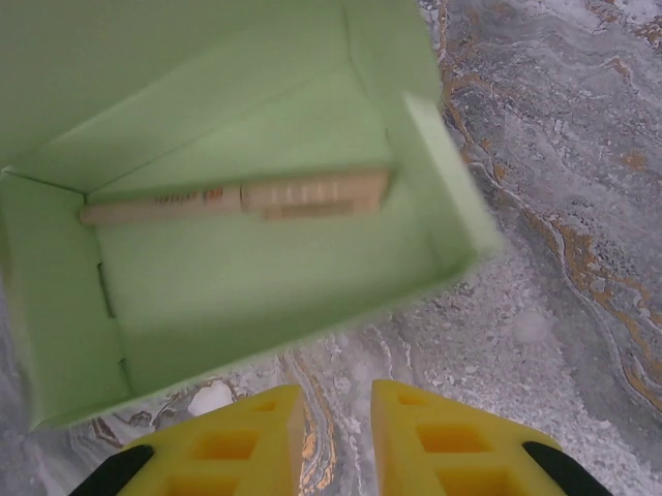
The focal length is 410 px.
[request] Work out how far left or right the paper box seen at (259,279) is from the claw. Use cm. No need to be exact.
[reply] Roughly 3 cm left.
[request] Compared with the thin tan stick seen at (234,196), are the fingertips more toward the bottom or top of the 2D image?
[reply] The fingertips are nearer the bottom of the 2D image than the thin tan stick seen at (234,196).
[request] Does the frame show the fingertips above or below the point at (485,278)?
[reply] In the frame, the fingertips are below the point at (485,278).
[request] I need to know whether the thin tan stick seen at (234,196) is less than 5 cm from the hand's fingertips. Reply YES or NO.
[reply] NO
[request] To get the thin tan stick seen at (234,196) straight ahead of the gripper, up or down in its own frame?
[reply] The gripper should go up.
